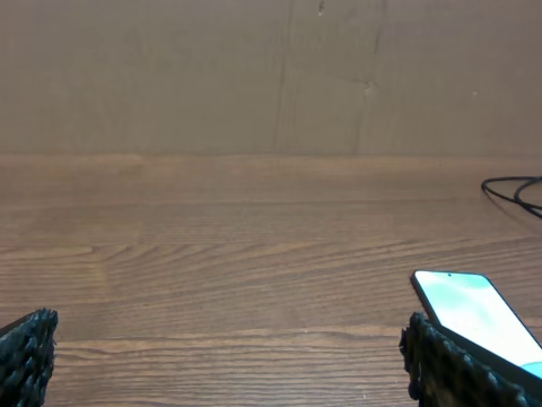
Please say if the phone at (x=464, y=304) is on the left or right of the tool.
right

Would the phone at (x=464, y=304) remain out ahead of the end effector after it moves 89mm forward?
yep

